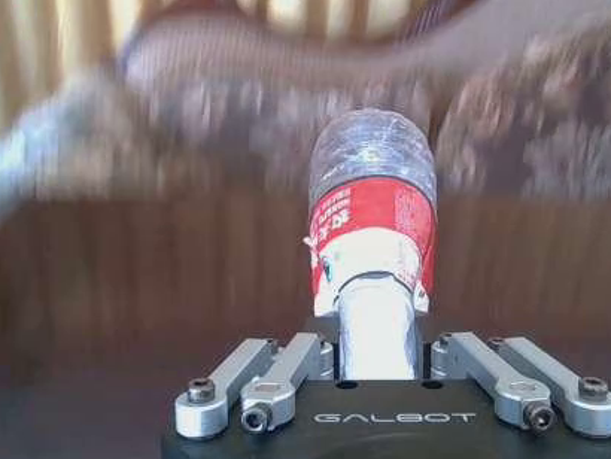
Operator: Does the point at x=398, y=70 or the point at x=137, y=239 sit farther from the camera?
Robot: The point at x=398, y=70
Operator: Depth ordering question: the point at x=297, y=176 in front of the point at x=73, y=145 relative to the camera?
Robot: No
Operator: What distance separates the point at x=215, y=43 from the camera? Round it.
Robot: 147 cm
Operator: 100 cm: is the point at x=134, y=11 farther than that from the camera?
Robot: Yes
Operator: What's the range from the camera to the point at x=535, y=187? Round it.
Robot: 137 cm
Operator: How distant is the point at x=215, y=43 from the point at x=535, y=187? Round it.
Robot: 87 cm
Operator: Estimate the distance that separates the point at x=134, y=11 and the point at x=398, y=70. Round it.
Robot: 104 cm
